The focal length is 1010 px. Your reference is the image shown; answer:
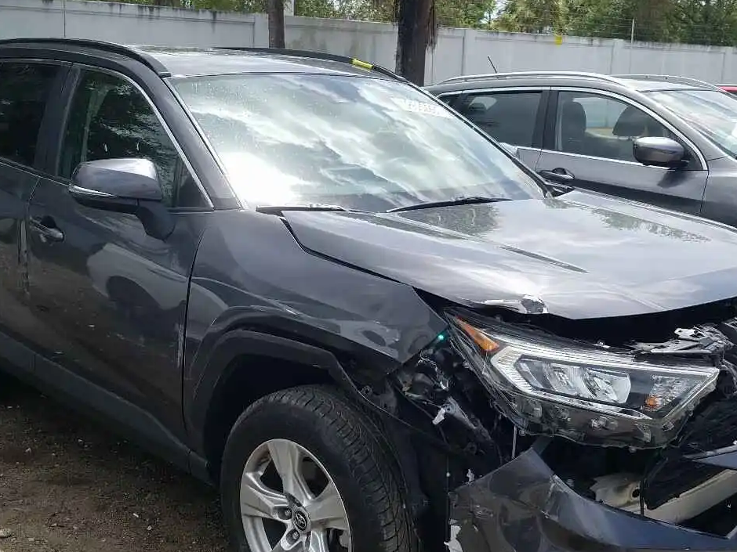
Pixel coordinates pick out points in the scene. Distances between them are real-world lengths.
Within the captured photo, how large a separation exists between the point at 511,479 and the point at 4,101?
311cm

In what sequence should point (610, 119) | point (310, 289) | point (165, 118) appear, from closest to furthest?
point (310, 289) → point (165, 118) → point (610, 119)

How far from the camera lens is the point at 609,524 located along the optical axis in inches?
88.1

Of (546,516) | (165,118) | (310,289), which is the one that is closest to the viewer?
(546,516)

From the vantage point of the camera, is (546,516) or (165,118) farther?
(165,118)

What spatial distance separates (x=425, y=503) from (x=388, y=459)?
0.15 meters

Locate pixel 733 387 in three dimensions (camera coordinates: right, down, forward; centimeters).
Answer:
(90, 27, 249)

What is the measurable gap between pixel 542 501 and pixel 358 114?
6.55 ft

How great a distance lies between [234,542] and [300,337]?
2.54 ft

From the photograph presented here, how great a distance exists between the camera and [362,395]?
8.63 feet

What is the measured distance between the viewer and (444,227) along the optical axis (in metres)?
3.13

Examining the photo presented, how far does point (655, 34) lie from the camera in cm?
2823

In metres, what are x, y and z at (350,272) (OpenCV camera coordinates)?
(-0.05, -0.01, 2.76)

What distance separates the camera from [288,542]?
2.92 m

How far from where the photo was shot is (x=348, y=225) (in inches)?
118

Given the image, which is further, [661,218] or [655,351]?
[661,218]

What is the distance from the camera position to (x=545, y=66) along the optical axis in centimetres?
2354

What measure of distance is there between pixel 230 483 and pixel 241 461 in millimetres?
107

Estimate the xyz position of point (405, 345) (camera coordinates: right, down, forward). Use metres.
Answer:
(0.09, 0.18, 2.55)

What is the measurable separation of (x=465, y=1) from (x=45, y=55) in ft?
45.1

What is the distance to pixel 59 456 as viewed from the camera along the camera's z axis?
14.3ft

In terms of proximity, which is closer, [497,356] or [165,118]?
[497,356]

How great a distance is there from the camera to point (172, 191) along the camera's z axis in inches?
131
